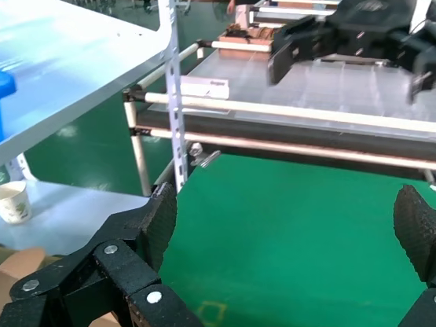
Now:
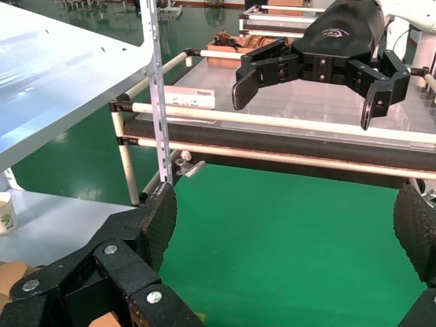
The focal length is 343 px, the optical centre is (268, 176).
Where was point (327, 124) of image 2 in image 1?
[345, 114]
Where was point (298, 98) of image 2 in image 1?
[312, 89]
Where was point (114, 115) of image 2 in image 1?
[126, 105]
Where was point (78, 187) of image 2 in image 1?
[89, 180]
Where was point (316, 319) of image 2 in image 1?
[339, 311]
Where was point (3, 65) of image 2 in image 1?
[19, 48]
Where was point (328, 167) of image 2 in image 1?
[344, 159]
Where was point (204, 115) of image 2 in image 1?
[218, 106]
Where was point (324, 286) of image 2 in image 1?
[345, 278]
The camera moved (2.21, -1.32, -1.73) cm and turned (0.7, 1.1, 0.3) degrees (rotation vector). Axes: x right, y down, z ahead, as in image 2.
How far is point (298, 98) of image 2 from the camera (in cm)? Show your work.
In image 1: (312, 89)
Lens distortion: small
Without the rotation = (312, 89) rotated by (-0.7, -1.1, -0.3) degrees = (305, 93)
Shift in x = 305 - 298 = 7 px, too small to triangulate
Estimated depth ≈ 120.4 cm
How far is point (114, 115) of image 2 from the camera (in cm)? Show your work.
In image 1: (126, 105)
Lens distortion: small
Without the rotation = (126, 105) rotated by (-0.7, -1.1, -0.3) degrees = (118, 110)
Shift in y = 110 - 115 = -5 px, too small to triangulate
Estimated depth ≈ 101.6 cm
